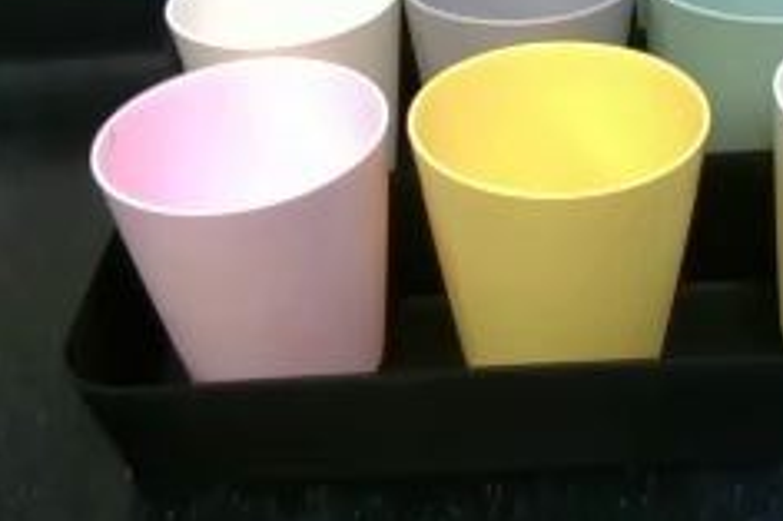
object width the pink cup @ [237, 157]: 6.6 centimetres.
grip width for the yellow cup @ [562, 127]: 6.1 centimetres.
